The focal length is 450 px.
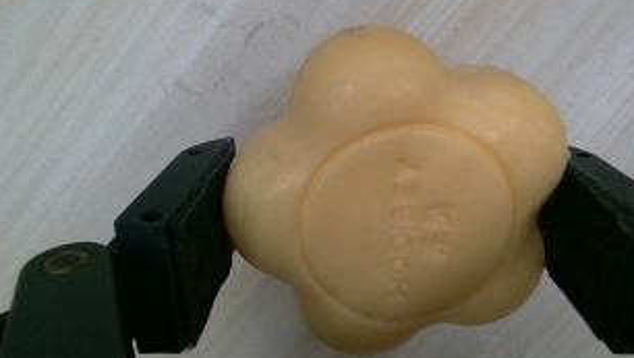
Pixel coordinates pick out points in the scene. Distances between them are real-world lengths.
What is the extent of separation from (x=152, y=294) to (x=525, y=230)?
0.068m

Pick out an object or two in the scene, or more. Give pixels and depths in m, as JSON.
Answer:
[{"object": "pale wooden table", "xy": [67, 48], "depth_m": 0.142}]

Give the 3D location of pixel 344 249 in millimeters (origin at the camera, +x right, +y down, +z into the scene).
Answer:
(5, 12, 78)

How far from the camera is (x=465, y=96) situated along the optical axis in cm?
7.6

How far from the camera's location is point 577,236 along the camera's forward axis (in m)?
0.081

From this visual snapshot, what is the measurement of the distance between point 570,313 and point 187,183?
11.8cm

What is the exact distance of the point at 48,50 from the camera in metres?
0.142

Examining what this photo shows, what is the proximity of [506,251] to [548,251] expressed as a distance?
1.6 cm

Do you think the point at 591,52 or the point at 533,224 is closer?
the point at 533,224

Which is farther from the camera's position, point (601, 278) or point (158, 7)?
point (158, 7)

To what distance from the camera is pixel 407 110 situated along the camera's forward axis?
0.073m

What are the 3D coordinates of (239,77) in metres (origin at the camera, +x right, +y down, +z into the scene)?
(-0.023, -0.031, 0.138)

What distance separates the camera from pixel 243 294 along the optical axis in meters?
0.138

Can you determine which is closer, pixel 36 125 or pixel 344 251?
pixel 344 251

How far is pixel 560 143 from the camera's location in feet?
0.264

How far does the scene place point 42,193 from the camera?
5.60 inches

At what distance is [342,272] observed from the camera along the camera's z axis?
79 mm
